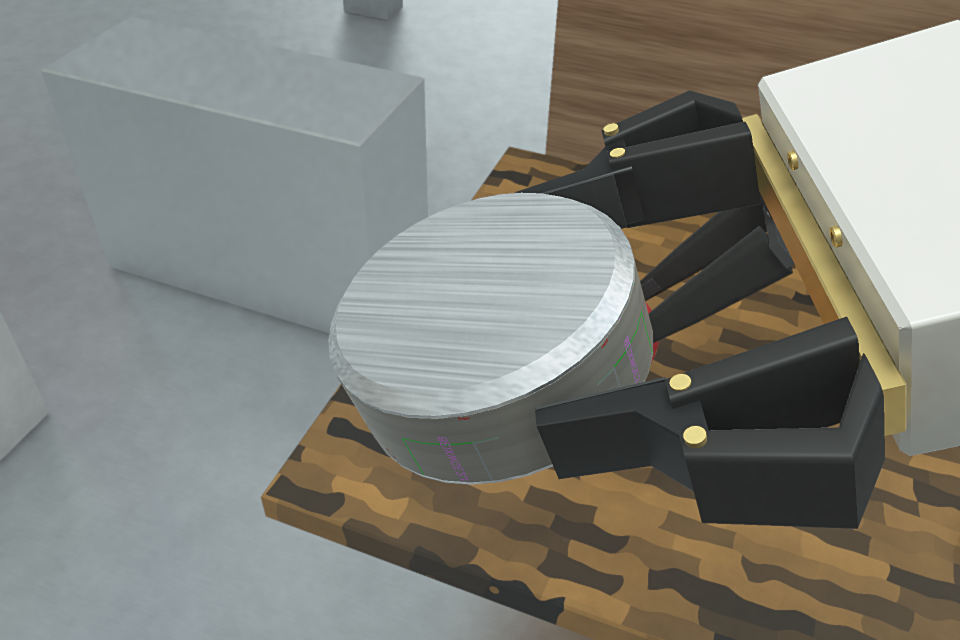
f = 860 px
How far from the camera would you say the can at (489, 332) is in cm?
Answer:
21.0 cm
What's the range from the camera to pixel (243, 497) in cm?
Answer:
144.2 cm
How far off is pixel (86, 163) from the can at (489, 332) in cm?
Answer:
168.5 cm
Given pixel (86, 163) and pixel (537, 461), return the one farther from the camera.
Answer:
pixel (86, 163)
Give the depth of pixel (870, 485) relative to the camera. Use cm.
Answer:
17.6 cm
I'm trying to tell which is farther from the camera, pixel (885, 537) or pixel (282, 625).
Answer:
pixel (282, 625)
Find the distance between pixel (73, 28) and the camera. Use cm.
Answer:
273.8 cm
